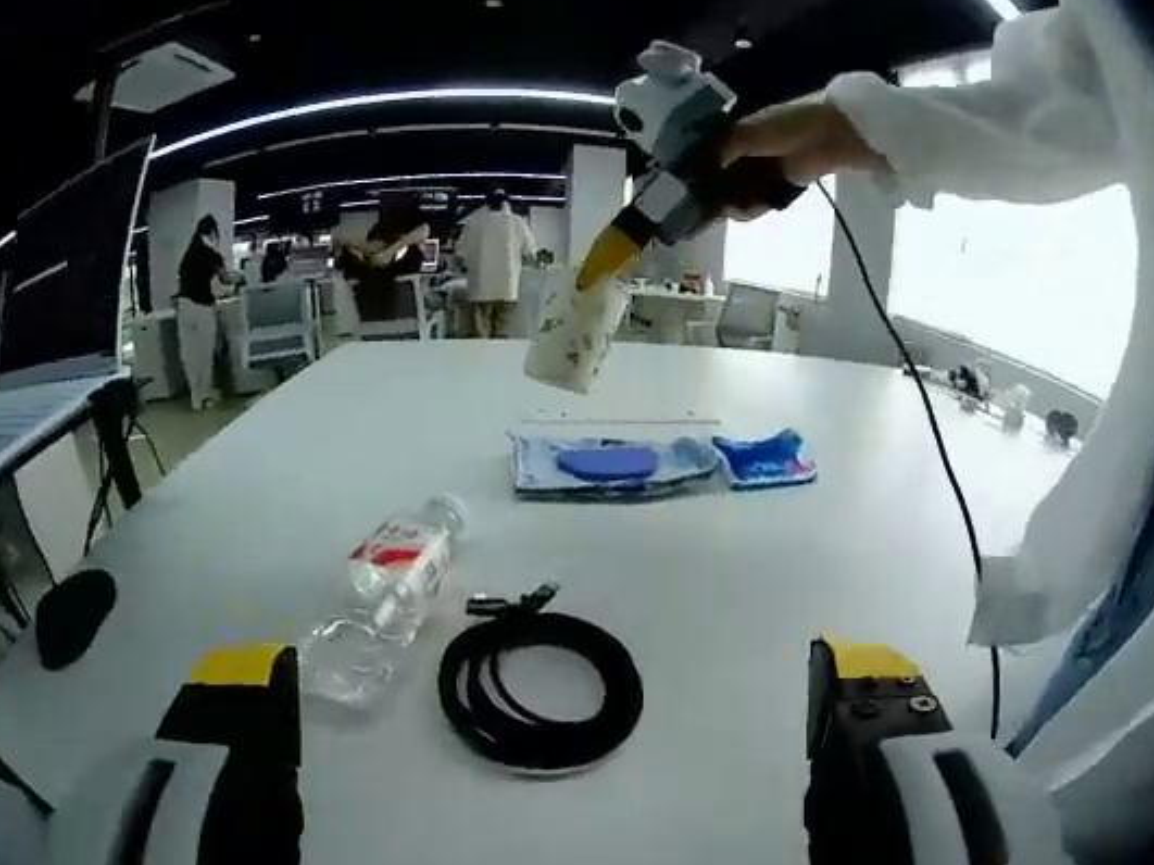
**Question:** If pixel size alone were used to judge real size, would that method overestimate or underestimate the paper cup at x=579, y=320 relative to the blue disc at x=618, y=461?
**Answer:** overestimate

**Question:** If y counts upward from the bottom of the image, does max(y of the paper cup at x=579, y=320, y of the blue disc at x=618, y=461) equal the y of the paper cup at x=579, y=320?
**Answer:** yes

